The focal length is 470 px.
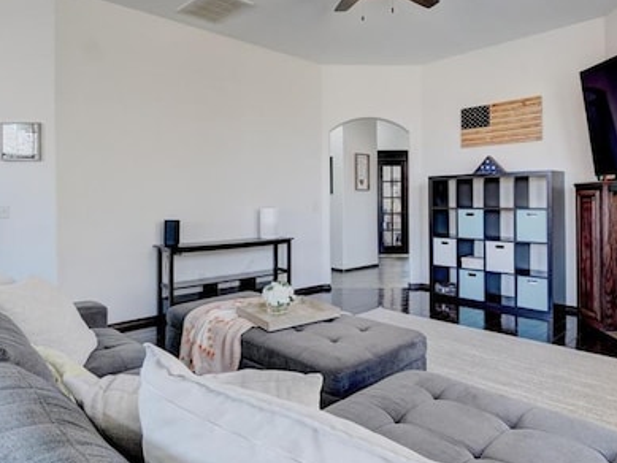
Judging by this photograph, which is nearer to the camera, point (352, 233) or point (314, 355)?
point (314, 355)

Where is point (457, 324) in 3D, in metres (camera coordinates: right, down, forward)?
(1.41, 0.86, 4.27)

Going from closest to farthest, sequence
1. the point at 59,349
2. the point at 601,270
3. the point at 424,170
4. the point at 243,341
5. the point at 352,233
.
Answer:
the point at 59,349 → the point at 243,341 → the point at 601,270 → the point at 424,170 → the point at 352,233

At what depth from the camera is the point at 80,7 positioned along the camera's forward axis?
422 cm

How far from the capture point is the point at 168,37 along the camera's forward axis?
4738mm

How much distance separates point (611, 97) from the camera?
3548 millimetres

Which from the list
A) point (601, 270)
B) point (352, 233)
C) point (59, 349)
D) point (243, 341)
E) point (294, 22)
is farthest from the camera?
point (352, 233)

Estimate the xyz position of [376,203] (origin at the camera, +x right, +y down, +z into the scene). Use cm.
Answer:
(128, -52, 844)

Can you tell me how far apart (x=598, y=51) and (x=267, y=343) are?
4.19m

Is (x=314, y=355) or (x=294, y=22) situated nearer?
(x=314, y=355)

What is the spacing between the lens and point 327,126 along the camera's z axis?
5.98 meters

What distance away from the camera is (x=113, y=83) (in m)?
4.47

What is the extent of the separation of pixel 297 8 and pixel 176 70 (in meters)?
1.42

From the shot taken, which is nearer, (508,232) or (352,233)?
(508,232)

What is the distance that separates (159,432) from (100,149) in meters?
4.07

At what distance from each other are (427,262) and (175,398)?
5424mm

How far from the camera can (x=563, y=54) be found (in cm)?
442

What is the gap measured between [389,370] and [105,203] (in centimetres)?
323

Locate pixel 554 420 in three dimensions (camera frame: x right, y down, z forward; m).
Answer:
(0.83, 0.64, 1.52)

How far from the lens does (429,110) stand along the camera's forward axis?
228 inches

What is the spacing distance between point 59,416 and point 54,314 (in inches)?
61.5

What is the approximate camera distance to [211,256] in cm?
523

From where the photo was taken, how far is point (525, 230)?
4.51 metres
